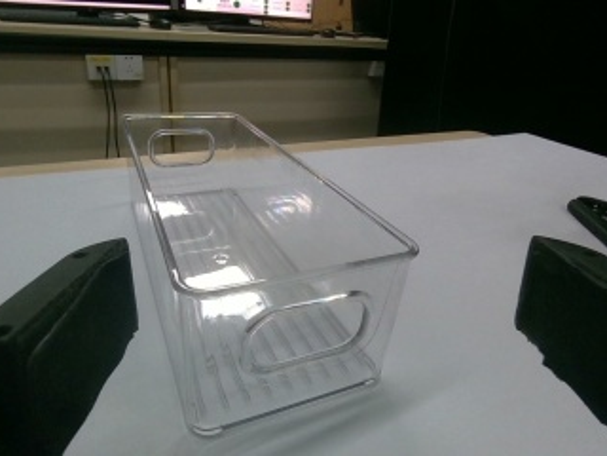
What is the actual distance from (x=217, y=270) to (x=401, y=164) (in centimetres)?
31.6

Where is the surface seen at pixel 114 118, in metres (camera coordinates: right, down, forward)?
(-0.649, -0.375, 1.383)

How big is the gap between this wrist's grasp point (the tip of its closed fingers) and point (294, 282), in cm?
3.4

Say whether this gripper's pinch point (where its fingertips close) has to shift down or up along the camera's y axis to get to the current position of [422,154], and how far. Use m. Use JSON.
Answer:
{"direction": "up", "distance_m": 0.104}

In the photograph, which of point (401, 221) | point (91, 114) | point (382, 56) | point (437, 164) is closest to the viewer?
point (401, 221)

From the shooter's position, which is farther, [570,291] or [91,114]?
[91,114]

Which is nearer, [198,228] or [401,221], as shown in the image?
[198,228]

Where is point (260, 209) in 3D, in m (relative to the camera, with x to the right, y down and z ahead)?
(-0.034, -0.014, 0.329)

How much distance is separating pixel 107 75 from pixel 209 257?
1272 mm

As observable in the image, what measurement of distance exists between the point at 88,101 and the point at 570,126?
151.2 centimetres

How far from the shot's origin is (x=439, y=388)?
0.204 m

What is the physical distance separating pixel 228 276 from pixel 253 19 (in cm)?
184.0

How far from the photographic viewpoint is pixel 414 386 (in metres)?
0.203

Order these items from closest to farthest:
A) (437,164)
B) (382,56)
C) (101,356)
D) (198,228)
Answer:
(101,356) → (198,228) → (437,164) → (382,56)

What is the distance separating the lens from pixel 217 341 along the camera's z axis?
14.6 cm

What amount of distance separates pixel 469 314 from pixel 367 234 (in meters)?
0.108

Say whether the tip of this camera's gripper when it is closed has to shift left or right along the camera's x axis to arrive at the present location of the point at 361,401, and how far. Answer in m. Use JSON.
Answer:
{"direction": "right", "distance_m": 0.022}

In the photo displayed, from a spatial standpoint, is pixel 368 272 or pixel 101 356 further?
pixel 368 272

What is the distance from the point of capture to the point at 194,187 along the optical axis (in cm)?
38.0

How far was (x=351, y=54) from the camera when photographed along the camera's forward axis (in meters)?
1.391

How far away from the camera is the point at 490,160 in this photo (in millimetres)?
560

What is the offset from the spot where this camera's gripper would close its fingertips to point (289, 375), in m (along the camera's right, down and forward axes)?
(-0.010, 0.054, 0.057)

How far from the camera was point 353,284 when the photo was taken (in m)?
0.158

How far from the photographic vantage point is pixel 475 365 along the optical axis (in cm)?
22.0

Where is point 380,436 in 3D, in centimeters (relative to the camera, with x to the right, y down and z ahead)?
(3.3, 8.9, 17.7)

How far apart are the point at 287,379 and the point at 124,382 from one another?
8.4cm

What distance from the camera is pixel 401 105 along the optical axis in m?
1.550
